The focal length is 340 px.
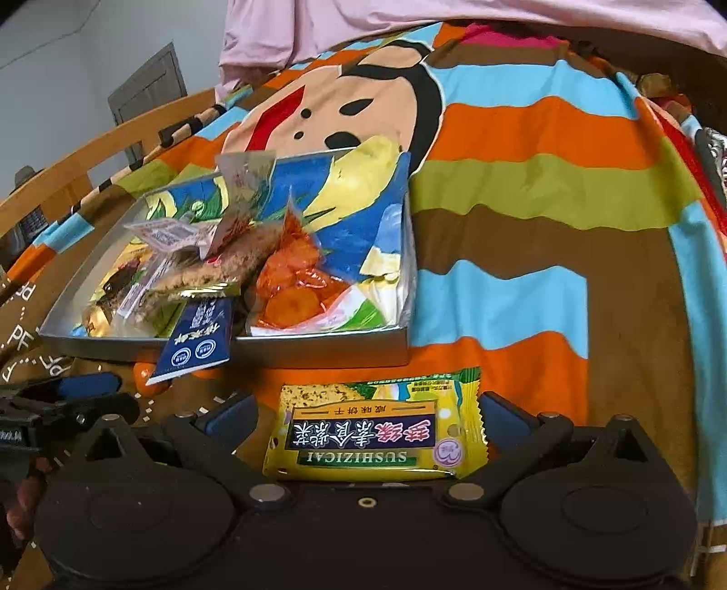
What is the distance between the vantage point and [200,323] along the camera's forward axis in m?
0.181

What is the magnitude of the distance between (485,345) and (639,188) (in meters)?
0.213

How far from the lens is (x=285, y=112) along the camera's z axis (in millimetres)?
421

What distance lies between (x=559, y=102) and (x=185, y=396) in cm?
44.0

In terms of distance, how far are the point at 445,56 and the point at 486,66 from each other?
66 millimetres

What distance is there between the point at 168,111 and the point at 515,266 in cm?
79.1

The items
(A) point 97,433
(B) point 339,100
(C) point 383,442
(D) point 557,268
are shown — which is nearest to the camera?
(A) point 97,433

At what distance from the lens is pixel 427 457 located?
0.440 feet

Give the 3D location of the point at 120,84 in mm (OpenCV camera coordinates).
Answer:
(-1465, -1360, 1259)

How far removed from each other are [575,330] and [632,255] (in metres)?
0.090

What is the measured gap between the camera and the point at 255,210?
23.4 centimetres

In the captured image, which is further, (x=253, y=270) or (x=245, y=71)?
(x=245, y=71)

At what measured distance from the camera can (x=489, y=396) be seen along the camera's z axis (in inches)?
4.56

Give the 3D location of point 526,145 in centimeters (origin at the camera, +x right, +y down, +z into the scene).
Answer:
(15.6, -16.4, 27.7)

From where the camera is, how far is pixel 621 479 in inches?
1.92

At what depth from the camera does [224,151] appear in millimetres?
428

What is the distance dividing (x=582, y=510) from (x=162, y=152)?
696mm

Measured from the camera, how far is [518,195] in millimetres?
258

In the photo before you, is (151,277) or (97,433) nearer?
(97,433)

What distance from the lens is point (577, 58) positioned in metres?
0.286

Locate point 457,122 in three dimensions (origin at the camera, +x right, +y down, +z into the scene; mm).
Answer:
(101, -211, 326)

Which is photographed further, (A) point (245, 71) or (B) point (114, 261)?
(A) point (245, 71)

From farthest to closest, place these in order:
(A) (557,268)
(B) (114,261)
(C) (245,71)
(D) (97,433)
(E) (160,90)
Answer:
(E) (160,90) → (C) (245,71) → (B) (114,261) → (A) (557,268) → (D) (97,433)
